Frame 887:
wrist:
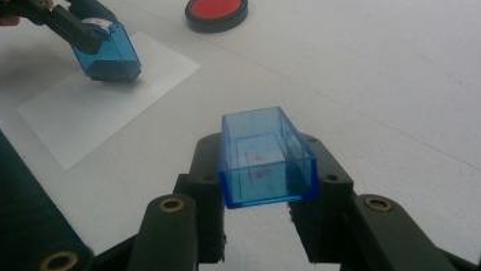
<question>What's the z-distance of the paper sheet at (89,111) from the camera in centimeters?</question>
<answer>26.4 cm</answer>
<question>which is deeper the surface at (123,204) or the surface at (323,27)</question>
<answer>the surface at (323,27)</answer>
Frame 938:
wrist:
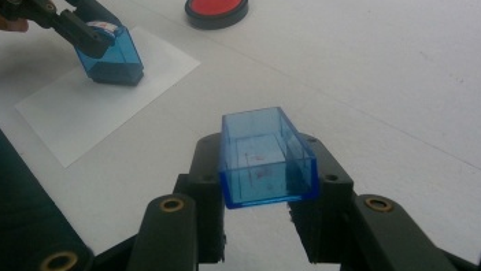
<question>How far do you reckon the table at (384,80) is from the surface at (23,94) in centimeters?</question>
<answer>33.1 cm</answer>
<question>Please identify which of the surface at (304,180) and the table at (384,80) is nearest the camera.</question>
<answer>the surface at (304,180)</answer>
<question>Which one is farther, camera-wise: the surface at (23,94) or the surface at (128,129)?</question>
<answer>the surface at (23,94)</answer>
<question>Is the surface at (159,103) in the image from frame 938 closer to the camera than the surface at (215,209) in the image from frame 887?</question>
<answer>no</answer>
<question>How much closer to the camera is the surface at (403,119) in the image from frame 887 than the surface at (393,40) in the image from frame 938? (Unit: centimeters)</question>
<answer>5.0 cm</answer>
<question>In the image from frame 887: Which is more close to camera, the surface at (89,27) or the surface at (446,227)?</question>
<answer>the surface at (446,227)</answer>
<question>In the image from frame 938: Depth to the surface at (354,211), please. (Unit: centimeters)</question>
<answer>7.2 cm</answer>
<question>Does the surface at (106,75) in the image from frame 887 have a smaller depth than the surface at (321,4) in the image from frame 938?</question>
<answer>yes</answer>
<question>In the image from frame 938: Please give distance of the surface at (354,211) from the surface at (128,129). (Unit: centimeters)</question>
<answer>21.0 cm</answer>
